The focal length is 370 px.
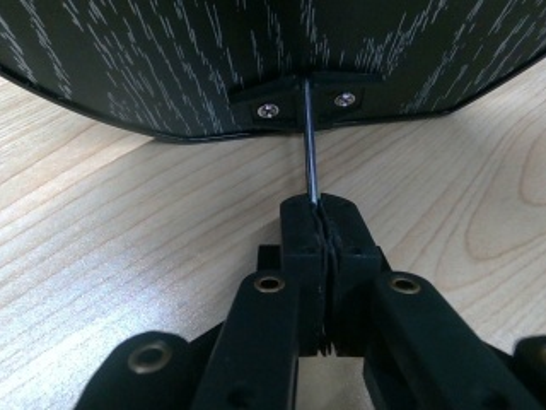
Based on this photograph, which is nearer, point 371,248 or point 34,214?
point 371,248

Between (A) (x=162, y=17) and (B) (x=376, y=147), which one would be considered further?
(B) (x=376, y=147)

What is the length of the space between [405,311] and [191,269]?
67 millimetres

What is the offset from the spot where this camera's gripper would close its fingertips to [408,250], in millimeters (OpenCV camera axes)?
(29, 7, -2)

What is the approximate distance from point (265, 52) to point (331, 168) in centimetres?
4.9

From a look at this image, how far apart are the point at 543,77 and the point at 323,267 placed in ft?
0.46

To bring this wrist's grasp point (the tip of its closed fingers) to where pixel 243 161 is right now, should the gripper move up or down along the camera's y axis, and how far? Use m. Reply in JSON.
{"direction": "up", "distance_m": 0.022}

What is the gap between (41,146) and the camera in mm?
139

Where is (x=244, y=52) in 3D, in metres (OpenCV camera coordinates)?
(-0.007, -0.038, 0.092)

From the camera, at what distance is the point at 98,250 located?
115 millimetres

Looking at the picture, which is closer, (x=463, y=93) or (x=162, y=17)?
(x=162, y=17)

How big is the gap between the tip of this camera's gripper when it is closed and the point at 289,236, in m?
0.03

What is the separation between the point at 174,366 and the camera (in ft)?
0.18

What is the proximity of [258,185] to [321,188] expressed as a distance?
21 mm

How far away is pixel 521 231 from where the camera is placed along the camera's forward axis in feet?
0.37

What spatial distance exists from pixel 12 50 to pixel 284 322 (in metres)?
0.07

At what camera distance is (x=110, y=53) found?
0.291ft

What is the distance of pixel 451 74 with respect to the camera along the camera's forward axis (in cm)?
11.0

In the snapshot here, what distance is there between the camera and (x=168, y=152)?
134 mm

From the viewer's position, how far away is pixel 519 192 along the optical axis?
0.12 m

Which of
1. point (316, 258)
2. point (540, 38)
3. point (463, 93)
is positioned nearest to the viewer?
point (316, 258)

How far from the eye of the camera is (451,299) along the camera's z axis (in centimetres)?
10.2

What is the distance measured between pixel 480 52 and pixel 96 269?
0.13 meters

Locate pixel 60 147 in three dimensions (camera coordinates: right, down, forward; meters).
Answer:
(-0.079, -0.021, 0.138)

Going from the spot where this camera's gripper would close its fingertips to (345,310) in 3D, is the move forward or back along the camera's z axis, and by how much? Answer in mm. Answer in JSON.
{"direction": "back", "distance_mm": 36}

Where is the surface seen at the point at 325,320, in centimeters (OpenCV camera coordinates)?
(1.1, 2.4, 7.8)

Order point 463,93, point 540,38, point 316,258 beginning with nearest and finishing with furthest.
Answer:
1. point 316,258
2. point 540,38
3. point 463,93
